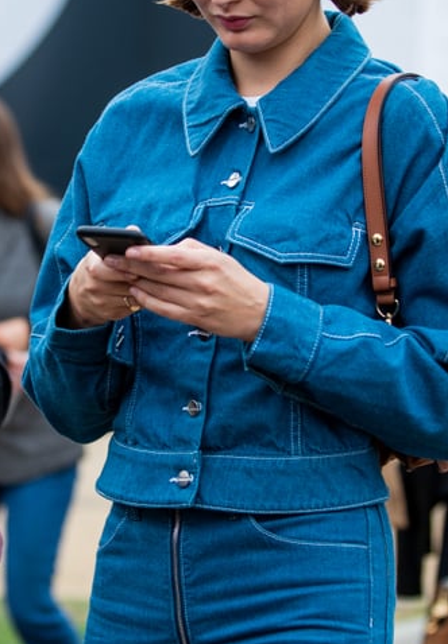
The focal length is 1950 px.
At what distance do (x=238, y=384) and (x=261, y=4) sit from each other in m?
0.55

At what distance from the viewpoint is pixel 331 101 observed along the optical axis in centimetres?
289

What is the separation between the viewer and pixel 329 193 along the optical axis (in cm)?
281

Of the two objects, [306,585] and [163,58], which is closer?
[306,585]

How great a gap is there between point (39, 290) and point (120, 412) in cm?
28

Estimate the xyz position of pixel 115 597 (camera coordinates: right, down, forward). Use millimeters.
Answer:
(-161, 408, 2885)

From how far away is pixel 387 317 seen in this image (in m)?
2.84

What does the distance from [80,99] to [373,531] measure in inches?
609

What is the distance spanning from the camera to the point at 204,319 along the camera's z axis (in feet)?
8.73

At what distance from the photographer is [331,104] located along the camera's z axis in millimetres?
2890

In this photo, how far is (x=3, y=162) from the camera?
662 centimetres

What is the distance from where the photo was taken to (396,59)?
17462mm

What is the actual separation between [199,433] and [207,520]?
13 centimetres

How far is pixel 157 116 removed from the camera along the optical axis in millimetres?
3027

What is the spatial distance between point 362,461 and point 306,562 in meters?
0.19

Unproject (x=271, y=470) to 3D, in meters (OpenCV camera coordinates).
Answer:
(0.07, 0.21, 2.77)

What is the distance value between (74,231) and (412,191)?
51 cm

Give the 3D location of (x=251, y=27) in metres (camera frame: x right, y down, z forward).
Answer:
(0.04, -0.43, 2.86)

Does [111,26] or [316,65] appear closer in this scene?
[316,65]

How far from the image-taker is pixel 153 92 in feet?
10.0
